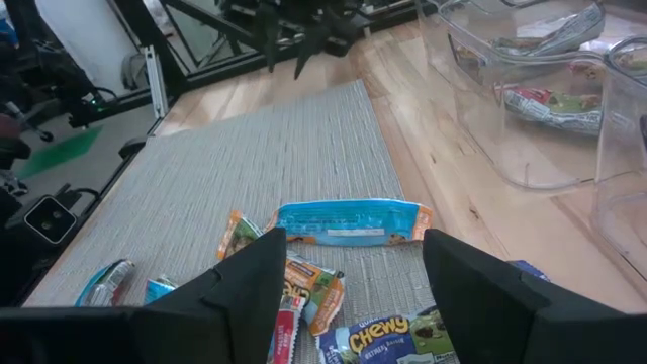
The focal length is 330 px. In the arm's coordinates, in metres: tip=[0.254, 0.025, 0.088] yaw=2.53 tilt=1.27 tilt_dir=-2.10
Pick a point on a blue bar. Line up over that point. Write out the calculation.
Blue bar: pixel (348, 222)
Going straight down, the gripper lands: below the image
Offset right in the image ≈ -0.019 m
Offset up in the image ≈ 0.109 m
Image right, in the arm's axes = (cos(yaw), sin(yaw)) = (cos(2.53), sin(2.53)) = (-0.819, 0.574)
Image up, in the arm's axes = (-sin(yaw), cos(yaw)) = (-0.574, -0.819)
Move = offset right × image right + offset up × image up = -0.019 × (-0.819, 0.574) + 0.109 × (-0.574, -0.819) = (-0.047, -0.100) m
Target = tip + move = (0.254, 0.025) + (-0.047, -0.100) = (0.207, -0.075) m
Length of the move = √((-0.047)² + (-0.100)²) = 0.110 m
Lined up already (within 0.02 m)? 0.110 ≥ 0.02, so no
